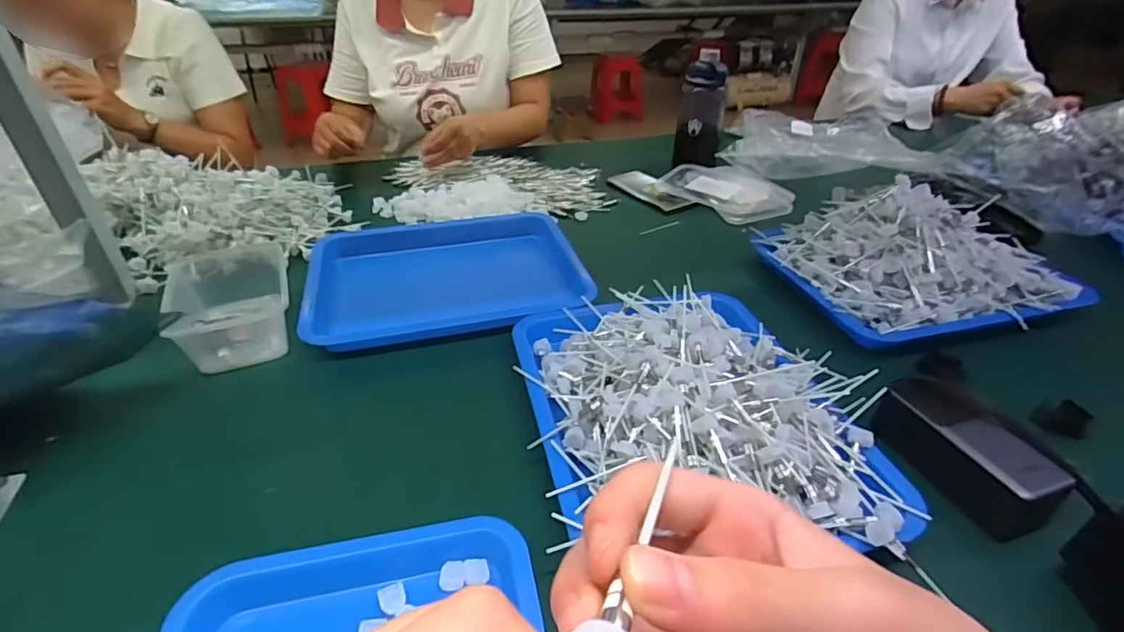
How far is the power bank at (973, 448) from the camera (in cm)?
44.9
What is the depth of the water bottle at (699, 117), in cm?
100.4
